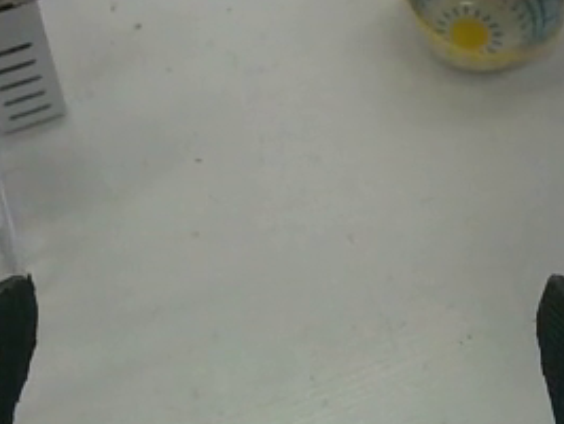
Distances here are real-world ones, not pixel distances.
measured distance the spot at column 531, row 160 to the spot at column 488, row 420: 199 mm.
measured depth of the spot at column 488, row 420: 499 mm.
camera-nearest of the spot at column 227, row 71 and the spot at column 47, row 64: The spot at column 47, row 64.
